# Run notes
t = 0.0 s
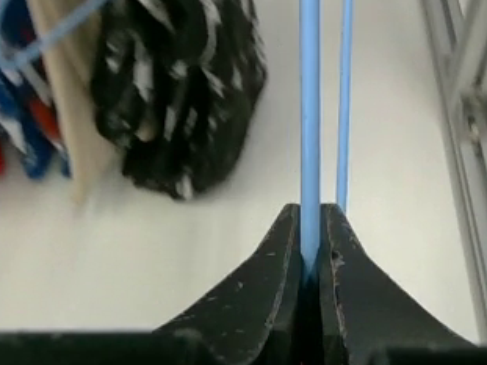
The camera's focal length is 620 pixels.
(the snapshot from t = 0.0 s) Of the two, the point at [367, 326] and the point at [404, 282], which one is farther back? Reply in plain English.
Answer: It's the point at [404, 282].
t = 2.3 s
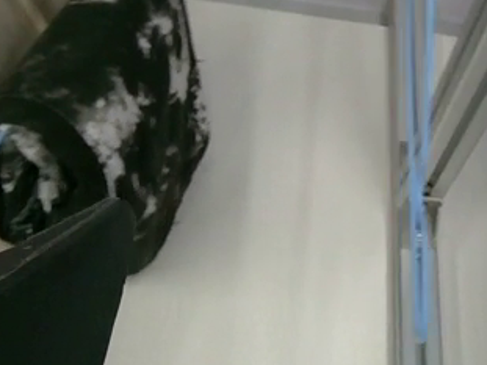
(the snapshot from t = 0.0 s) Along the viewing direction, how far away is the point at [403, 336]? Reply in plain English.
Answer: It's 7.3 cm away.
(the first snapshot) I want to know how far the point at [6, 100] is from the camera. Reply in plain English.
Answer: Roughly 55.8 cm from the viewpoint.
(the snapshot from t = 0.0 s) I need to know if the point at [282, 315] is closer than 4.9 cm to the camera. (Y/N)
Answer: N
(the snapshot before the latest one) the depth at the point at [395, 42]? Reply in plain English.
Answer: I'd say 75.1 cm.
